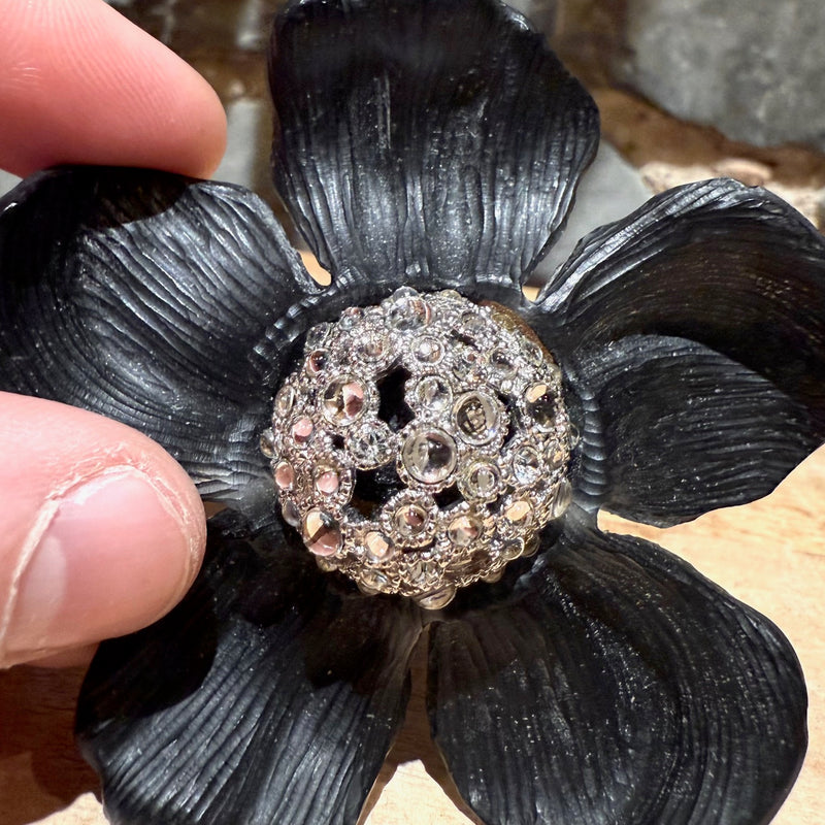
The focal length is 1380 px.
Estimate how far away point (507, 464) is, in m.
0.12
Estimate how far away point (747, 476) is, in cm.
12.5
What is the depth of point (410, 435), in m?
0.11
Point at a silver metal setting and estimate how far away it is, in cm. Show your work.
Pixel: (422, 441)
Edges: (348, 574), (502, 308)
Size in the image = √((502 - 348)² + (574 - 308)²) = 307 px
True size ≈ 2.6 cm
Depth = focal length × true size / size in the image = 1380 × 2.6 / 307 = 11.7 cm
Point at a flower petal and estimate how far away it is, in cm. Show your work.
Pixel: (684, 430)
Edges: (589, 422), (818, 444)
Size in the image = √((818 - 589)² + (444 - 422)²) = 230 px
True size ≈ 2.1 cm
Depth = focal length × true size / size in the image = 1380 × 2.1 / 230 = 12.6 cm
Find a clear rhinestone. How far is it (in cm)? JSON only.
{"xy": [429, 455], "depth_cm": 11.4}
